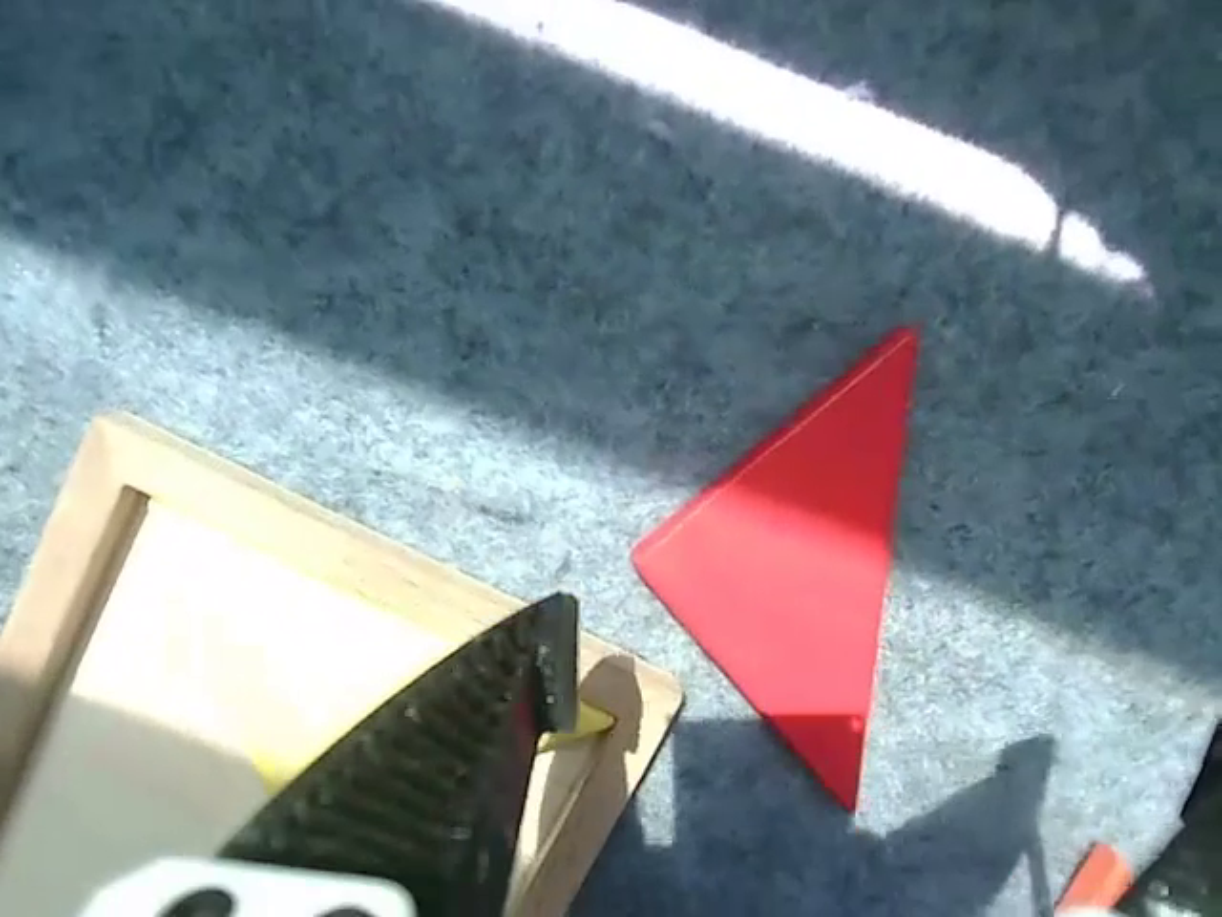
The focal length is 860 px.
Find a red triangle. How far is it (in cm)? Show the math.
Pixel: (770, 564)
Edges: (646, 537), (888, 570)
Span in pixels = sqrt((888 - 646)^2 + (570 - 537)^2) = 244 px
Real span ≈ 4.6 cm
Depth = focal length * real span / span in pixels = 860 * 4.6 / 244 = 16.2 cm
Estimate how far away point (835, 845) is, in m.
0.181
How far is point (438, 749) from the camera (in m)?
0.093
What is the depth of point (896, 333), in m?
0.165
